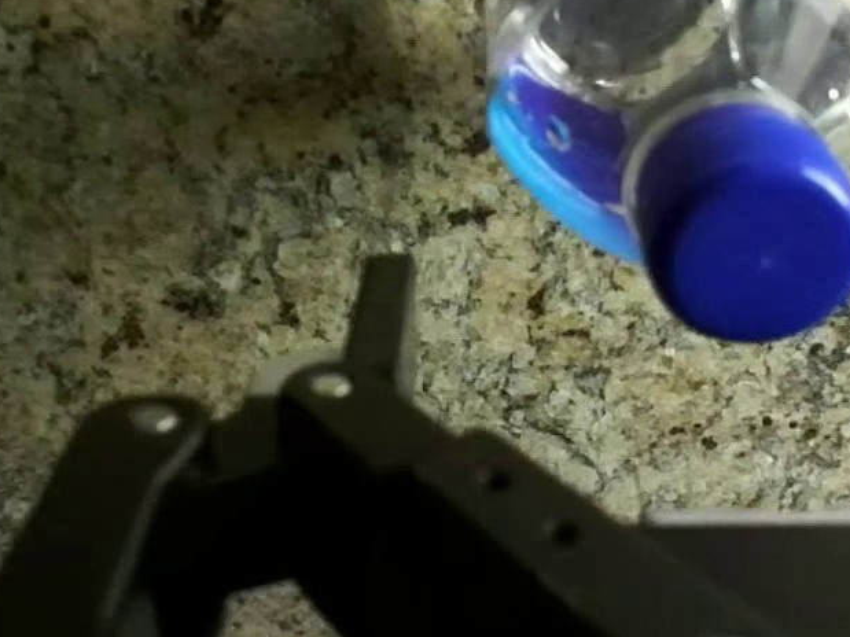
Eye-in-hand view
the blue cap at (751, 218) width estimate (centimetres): 2.9
